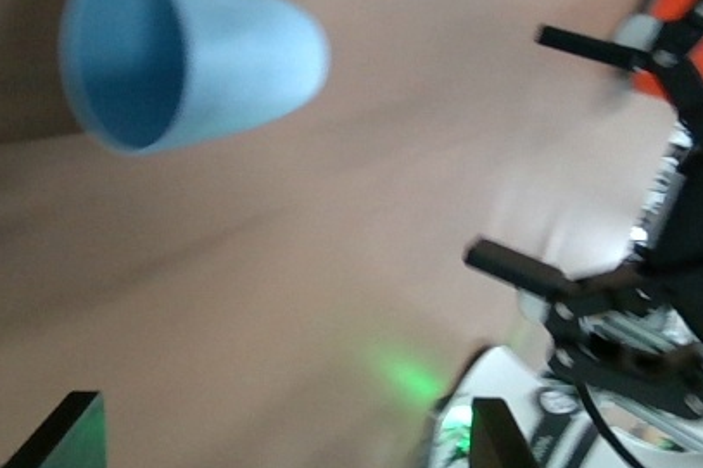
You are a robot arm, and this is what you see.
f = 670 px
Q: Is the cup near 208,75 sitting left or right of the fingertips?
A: The side of the gripper that the cup near 208,75 is on is the left.
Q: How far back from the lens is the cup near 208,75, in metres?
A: The camera sees the cup near 208,75 at a depth of 0.240 metres.
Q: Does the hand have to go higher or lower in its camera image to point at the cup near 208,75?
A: In the gripper's camera frame, the direction toward the cup near 208,75 is up.
